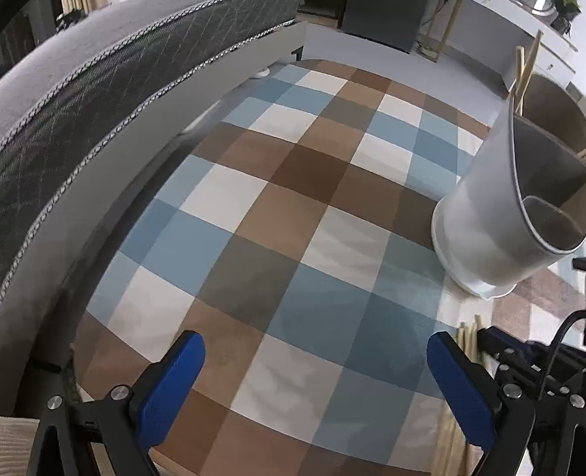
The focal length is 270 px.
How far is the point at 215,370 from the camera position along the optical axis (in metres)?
0.17

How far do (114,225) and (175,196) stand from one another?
1.768ft

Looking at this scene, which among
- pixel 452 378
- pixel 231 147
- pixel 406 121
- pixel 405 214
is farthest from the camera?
pixel 406 121

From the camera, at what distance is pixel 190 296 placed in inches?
7.94

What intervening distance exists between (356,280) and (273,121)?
213mm

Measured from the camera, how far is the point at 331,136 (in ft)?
0.98

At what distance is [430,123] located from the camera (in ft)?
1.10

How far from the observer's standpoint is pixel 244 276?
0.21 metres

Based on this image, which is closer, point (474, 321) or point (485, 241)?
point (485, 241)

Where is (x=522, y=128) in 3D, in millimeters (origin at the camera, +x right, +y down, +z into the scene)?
(151, -79, 122)

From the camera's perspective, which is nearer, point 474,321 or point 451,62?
point 474,321

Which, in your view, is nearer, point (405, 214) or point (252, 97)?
point (405, 214)

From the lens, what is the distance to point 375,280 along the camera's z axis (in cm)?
21.5

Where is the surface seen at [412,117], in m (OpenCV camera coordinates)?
(0.168, -0.179, 0.338)

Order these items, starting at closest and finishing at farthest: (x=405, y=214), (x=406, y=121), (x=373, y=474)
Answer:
(x=373, y=474) < (x=405, y=214) < (x=406, y=121)

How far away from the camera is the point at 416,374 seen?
0.18m

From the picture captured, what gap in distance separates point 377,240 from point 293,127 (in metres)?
0.17

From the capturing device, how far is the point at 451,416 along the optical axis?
15.6cm

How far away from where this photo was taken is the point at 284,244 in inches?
8.94

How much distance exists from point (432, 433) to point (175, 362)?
19.9 centimetres

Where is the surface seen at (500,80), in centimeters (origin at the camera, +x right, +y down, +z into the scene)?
(153.9, -127.9, 136.0)

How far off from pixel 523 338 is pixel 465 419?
8.78 inches

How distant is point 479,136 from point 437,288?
30.2 cm
